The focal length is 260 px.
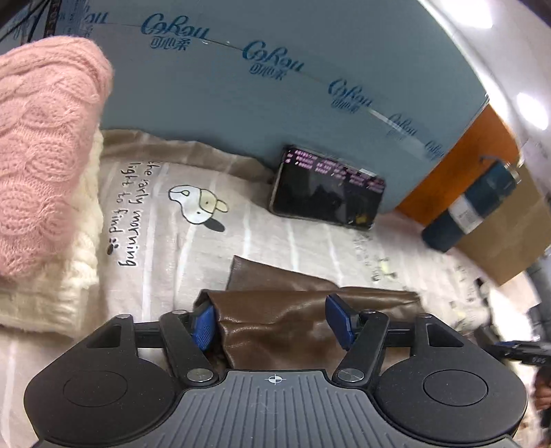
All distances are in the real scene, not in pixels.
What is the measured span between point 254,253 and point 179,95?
0.155 meters

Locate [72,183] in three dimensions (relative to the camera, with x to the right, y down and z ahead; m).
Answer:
(-0.098, -0.026, 0.092)

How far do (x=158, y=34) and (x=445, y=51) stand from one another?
290mm

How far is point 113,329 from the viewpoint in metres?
0.079

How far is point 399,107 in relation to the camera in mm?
244

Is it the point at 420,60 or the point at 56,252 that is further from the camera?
the point at 420,60

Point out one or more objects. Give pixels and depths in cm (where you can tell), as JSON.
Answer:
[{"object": "cream knit", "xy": [69, 276], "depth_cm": 9.8}, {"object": "blue box", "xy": [241, 96], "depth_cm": 20.6}, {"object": "folded pink sweater", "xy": [41, 144]}, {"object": "phone", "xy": [327, 189], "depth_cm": 29.0}]

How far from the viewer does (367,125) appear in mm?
259

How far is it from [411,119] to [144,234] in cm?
31.1

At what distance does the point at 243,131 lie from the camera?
236 mm

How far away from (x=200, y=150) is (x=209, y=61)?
88 mm

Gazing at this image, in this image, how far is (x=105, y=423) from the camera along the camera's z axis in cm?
3.5

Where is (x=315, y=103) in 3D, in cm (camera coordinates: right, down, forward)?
(3.8, -13.2, 22.7)

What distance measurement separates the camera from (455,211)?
0.382 m

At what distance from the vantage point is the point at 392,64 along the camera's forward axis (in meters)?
0.197

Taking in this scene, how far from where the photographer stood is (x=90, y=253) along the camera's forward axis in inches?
4.41

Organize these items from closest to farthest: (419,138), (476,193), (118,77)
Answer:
(118,77) < (419,138) < (476,193)

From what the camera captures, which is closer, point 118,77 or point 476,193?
point 118,77
